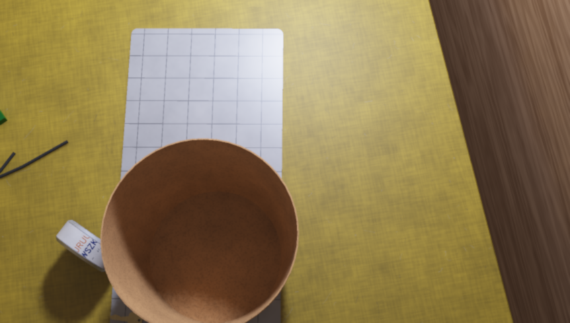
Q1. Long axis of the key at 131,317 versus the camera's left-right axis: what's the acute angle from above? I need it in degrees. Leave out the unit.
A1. 7

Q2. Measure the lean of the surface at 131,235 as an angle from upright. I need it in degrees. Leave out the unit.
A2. 7

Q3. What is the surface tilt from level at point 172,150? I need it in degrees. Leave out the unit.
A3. 87

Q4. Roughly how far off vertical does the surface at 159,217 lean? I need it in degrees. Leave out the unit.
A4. 10

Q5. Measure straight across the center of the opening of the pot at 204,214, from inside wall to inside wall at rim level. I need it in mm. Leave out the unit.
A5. 235

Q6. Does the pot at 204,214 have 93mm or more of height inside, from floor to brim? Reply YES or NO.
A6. YES

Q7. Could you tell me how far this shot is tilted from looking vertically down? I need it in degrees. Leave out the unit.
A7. 16

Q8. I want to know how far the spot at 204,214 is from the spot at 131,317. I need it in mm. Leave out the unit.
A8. 179

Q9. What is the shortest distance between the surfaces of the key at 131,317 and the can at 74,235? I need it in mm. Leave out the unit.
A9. 65

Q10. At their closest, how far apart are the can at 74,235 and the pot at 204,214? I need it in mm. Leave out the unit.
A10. 32

